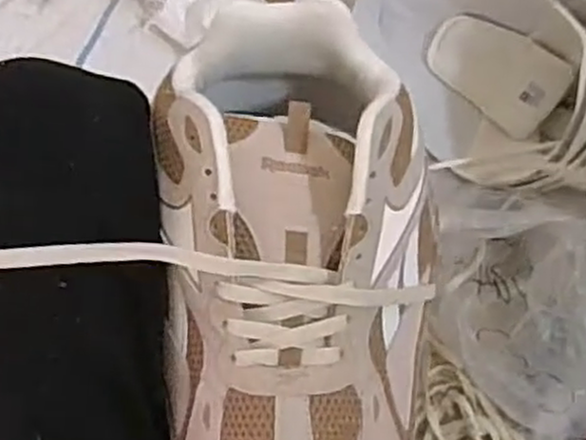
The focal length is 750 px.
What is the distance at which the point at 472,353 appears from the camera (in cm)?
69.8

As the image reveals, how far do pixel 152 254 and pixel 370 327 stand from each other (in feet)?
0.362

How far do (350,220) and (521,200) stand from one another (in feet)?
1.374

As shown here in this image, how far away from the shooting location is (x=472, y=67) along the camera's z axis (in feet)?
2.435

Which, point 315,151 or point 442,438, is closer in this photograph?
point 315,151

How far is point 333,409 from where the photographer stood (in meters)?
0.336

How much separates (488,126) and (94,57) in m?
0.383

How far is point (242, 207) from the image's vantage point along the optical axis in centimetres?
34.2

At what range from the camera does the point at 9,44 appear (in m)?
0.661

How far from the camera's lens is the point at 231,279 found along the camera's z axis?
333 mm

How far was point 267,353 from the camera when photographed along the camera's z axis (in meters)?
0.337

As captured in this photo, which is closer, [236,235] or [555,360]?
[236,235]

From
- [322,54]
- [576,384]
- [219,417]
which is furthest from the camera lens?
[576,384]

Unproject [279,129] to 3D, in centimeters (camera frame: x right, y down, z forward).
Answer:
(-0.6, -4.2, 36.0)

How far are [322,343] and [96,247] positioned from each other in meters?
0.112

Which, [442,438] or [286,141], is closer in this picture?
[286,141]

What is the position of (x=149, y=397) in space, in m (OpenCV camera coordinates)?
(-0.068, 0.085, 0.348)

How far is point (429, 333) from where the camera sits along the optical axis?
0.732m

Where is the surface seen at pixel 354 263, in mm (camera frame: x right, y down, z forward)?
(29, 21, 343)

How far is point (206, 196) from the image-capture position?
1.098ft

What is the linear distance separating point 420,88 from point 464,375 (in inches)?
11.42

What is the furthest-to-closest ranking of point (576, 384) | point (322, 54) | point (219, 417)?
point (576, 384), point (322, 54), point (219, 417)

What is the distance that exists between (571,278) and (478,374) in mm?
124
